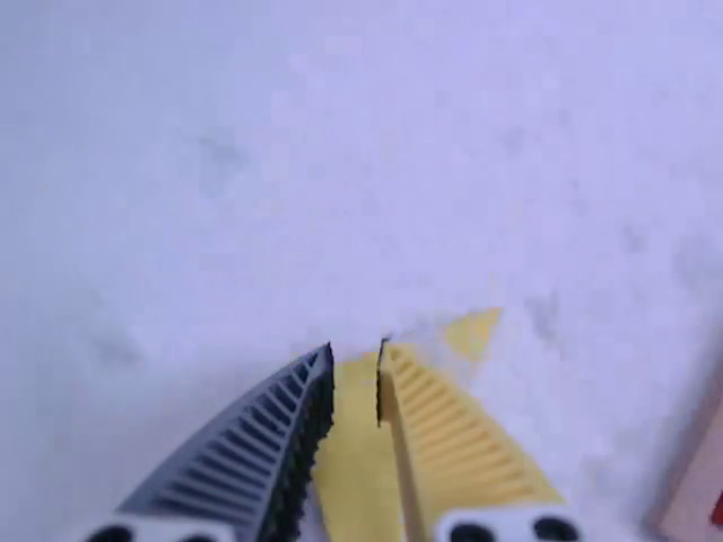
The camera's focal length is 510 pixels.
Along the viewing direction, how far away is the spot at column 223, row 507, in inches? approximately 3 inches
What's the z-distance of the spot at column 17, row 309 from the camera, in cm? approximately 18 centimeters
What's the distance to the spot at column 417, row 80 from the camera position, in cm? approximately 18 centimeters
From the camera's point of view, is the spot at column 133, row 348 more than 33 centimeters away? nope
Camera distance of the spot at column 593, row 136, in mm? approximately 166 millimeters
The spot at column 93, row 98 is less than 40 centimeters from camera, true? yep
